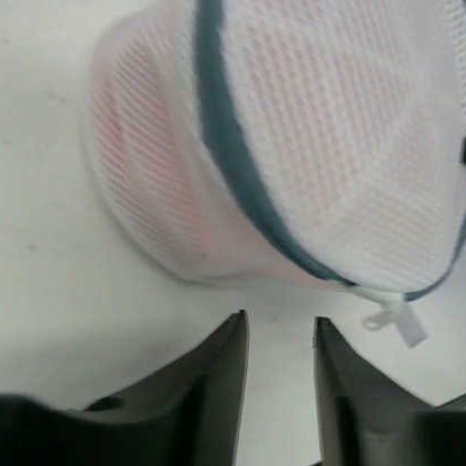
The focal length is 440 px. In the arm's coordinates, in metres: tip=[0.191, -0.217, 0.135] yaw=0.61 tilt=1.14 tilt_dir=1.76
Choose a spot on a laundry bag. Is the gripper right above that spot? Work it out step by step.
Laundry bag: pixel (275, 139)
Going straight down, the gripper lands at: (142, 319)
Gap right in the picture ≈ -0.012 m (as if seen from straight overhead; perspective puts the point's pixel right of the landing spot)
Gap up in the picture ≈ 0.057 m
Picture right, in the arm's axes = (cos(yaw), sin(yaw)) = (cos(0.61), sin(0.61)) = (0.820, 0.573)
Picture up, in the arm's axes = (-sin(yaw), cos(yaw)) = (-0.573, 0.820)
Move = gap right · picture right + gap up · picture up = -0.012 · (0.820, 0.573) + 0.057 · (-0.573, 0.820) = (-0.043, 0.040) m
Goal = tip + move = (0.191, -0.217) + (-0.043, 0.040) = (0.148, -0.177) m
Length of the move = √((-0.043)² + 0.040²) = 0.059 m
Lined up (within 0.02 m)? 0.059 ≥ 0.02, so no
